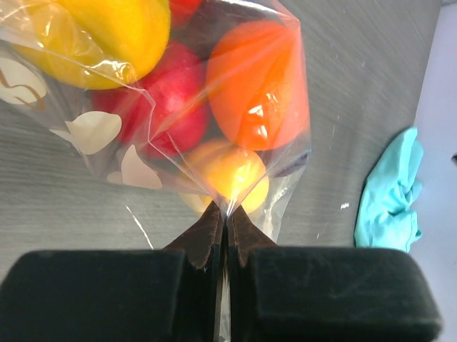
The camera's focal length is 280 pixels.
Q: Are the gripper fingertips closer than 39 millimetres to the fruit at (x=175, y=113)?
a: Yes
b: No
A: b
